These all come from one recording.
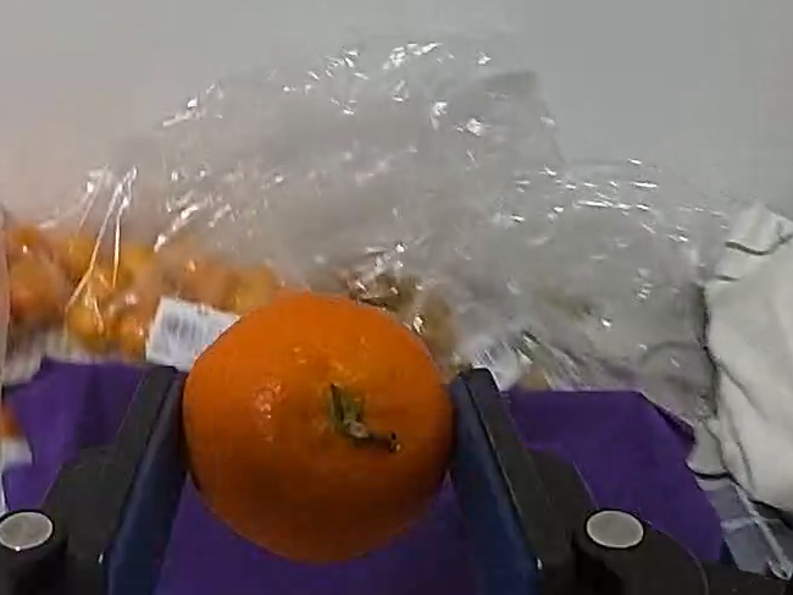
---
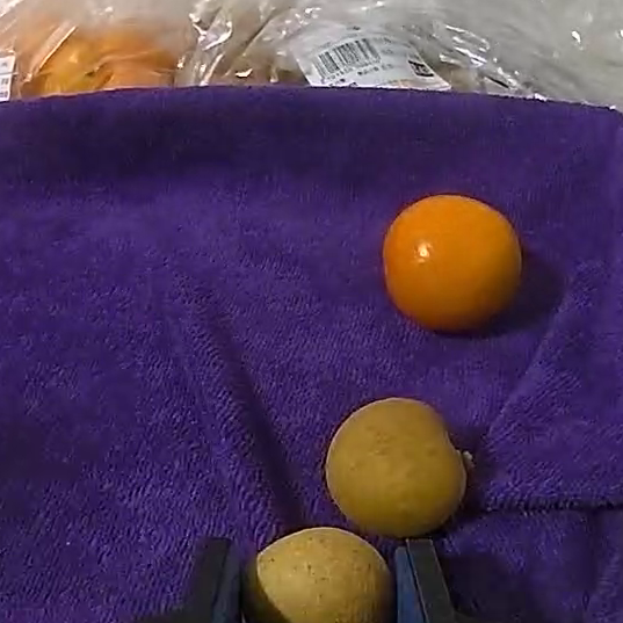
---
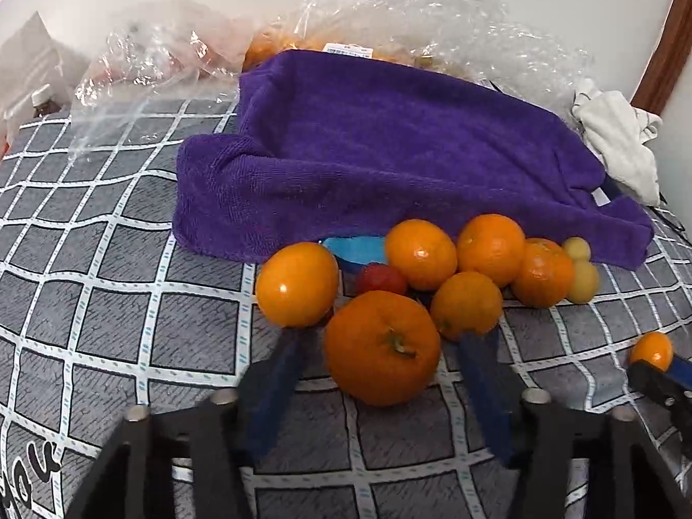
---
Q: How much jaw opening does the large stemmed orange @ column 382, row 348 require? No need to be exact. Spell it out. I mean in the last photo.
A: forty millimetres
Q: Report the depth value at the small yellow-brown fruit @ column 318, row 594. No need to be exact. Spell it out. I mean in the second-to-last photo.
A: one hundred ten millimetres
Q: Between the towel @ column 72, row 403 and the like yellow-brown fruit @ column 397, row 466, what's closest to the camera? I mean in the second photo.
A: the like yellow-brown fruit
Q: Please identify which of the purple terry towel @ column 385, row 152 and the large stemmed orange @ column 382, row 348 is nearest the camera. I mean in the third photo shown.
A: the large stemmed orange
